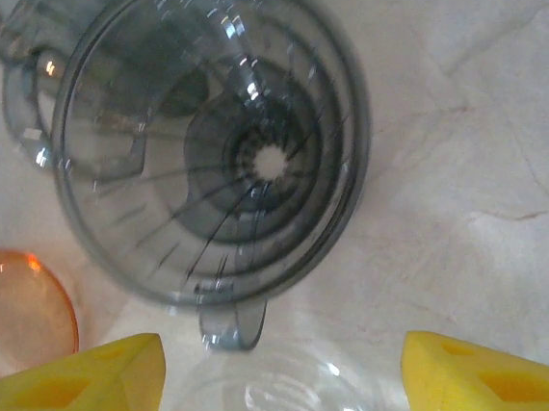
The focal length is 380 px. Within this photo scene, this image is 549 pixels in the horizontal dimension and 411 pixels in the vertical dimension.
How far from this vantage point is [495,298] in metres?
0.165

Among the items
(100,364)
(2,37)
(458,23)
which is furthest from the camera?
(458,23)

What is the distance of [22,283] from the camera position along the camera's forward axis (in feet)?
0.785

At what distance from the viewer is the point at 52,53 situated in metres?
0.134

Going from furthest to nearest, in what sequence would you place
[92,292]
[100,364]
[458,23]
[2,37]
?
[92,292] > [458,23] > [2,37] > [100,364]

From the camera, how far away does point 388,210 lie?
0.177 m

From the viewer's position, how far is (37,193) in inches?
9.31

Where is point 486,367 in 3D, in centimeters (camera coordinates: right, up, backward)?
(4.0, -3.1, -7.1)

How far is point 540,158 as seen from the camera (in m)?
0.158

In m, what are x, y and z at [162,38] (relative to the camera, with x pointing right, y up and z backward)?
(-0.047, 0.071, -0.159)

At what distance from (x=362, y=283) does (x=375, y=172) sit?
5.3 centimetres

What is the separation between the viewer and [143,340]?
0.084 meters

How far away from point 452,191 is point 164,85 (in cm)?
13.8

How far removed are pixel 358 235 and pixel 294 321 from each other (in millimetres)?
55

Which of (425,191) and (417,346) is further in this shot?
(425,191)

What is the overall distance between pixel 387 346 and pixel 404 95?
0.117 m

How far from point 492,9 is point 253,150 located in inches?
4.84

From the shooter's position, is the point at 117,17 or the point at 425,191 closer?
the point at 117,17

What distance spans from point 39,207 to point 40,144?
121 millimetres

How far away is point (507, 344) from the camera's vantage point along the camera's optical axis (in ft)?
0.538

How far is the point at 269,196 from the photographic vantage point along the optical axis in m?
0.190

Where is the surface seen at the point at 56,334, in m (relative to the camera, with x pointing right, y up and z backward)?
(-0.136, -0.080, -0.232)

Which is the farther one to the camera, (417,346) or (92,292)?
(92,292)
